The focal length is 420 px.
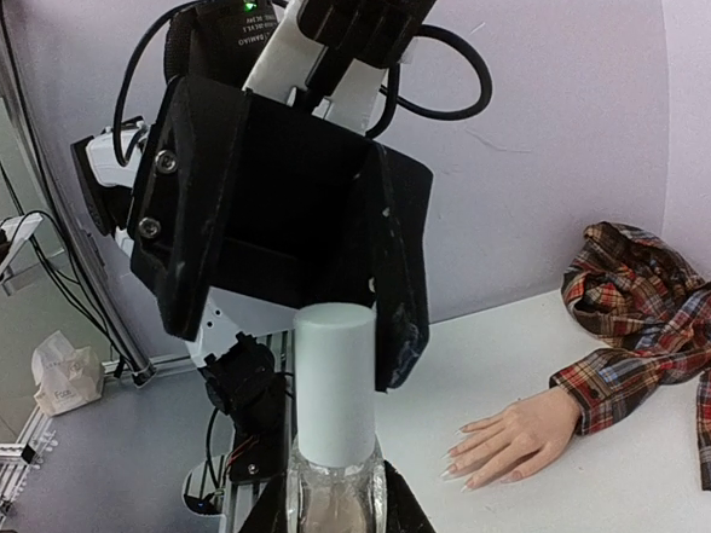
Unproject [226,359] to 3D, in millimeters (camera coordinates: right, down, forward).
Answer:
(-149, 108, 460)

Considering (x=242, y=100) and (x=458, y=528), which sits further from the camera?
(x=458, y=528)

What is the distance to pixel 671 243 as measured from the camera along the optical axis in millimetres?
672

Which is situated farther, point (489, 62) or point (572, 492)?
point (489, 62)

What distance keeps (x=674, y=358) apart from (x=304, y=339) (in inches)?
21.87

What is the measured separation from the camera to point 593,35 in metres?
0.522

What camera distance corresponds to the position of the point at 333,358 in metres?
0.074

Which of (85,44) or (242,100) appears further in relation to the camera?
(85,44)

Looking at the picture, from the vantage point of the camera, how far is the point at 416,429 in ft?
1.666

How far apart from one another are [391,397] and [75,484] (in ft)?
1.683

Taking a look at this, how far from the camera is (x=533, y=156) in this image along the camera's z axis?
1.986ft

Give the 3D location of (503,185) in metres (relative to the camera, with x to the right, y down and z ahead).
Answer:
(0.234, -0.128, 0.624)

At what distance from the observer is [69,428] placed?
0.596 metres

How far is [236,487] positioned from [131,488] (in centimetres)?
17.2

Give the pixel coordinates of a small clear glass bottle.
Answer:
(335,499)

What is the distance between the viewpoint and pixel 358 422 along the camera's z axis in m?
0.078

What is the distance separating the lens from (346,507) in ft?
0.240

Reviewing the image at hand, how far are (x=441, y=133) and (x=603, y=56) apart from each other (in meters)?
0.319
